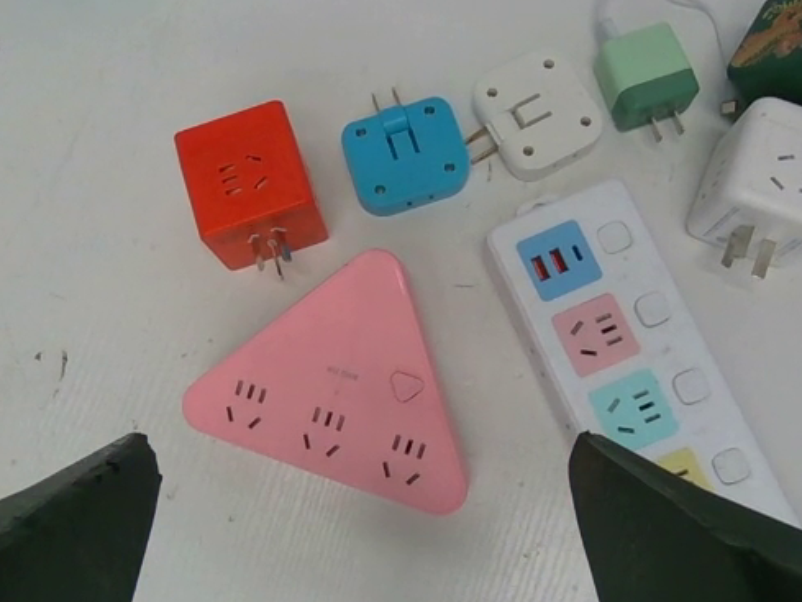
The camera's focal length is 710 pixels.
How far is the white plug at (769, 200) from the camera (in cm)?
32.8
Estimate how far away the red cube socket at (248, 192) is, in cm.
35.0
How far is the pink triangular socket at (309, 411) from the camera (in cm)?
35.7
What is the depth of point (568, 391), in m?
0.348
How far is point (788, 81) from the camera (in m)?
0.339
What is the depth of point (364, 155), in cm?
39.1
